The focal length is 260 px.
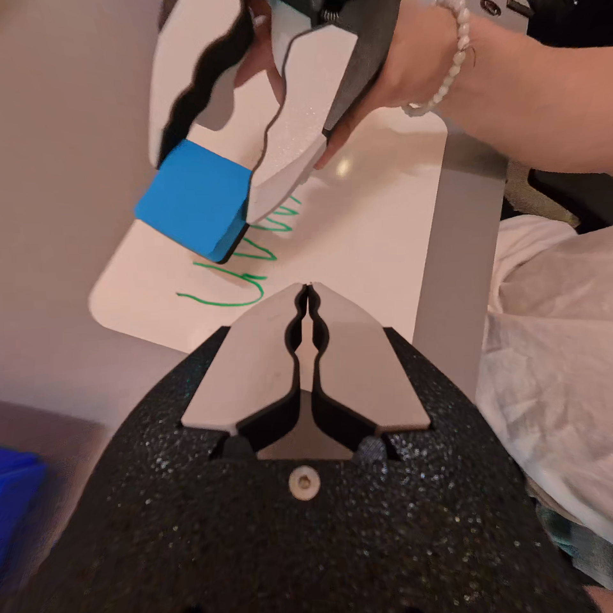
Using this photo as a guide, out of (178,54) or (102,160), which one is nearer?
(178,54)

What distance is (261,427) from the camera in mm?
68

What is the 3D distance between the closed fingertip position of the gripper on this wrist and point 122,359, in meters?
0.129

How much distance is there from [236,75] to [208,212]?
0.097 m

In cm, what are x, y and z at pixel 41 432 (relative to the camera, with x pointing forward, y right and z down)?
(14.9, -15.3, 7.3)

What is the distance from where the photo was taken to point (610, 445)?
0.188 m

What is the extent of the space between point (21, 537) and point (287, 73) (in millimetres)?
268

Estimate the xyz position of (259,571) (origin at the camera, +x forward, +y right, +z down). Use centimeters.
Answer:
(3.9, -0.7, 4.0)

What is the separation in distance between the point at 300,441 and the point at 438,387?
13.0cm

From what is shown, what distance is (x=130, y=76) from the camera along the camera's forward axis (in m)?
0.224

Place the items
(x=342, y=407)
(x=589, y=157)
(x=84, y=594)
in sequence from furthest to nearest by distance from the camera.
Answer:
(x=589, y=157), (x=342, y=407), (x=84, y=594)

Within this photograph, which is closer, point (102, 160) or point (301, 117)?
point (301, 117)

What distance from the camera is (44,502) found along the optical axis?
0.141 meters

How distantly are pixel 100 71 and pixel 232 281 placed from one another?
220 mm

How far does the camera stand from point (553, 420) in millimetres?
221

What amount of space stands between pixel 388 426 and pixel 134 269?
0.193 metres

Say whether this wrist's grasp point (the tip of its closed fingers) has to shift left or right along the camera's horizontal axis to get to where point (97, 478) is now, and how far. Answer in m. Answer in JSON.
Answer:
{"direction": "left", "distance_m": 0.043}

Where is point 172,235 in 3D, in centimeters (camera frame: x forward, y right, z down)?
(13.0, -6.8, -3.6)

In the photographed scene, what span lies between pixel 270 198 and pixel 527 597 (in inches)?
5.66

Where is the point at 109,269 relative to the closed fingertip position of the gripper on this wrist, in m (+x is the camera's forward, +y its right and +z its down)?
(0.035, -0.136, -0.015)

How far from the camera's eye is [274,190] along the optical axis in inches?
5.06

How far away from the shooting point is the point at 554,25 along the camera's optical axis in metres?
0.649

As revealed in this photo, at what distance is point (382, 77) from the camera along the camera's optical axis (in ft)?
0.466

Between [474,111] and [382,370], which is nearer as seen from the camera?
[382,370]

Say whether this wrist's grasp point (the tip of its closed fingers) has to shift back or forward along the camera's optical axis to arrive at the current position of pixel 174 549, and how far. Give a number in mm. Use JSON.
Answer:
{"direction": "back", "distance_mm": 102}

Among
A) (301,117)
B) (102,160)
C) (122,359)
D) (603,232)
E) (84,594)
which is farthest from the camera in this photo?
(603,232)

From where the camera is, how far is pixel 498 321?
26.5 cm
